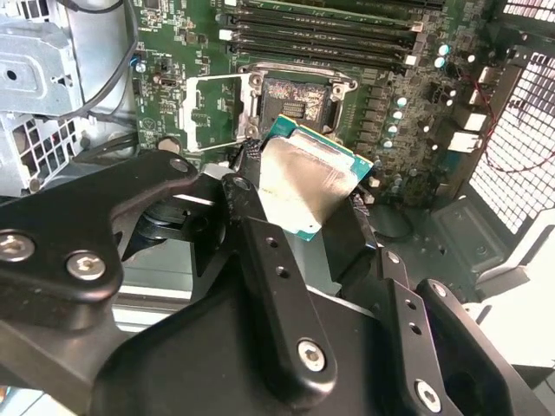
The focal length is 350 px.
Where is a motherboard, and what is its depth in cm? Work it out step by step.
Location: (368, 74)
Edges: (136, 103), (479, 103)
Apparent size = 479 - 136 = 343 px
True size ≈ 29.8 cm
Depth = focal length · true size / apparent size = 350 · 29.8 / 343 = 30.4 cm
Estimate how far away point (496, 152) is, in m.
0.28
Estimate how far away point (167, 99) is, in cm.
30.6
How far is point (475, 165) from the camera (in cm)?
30.1
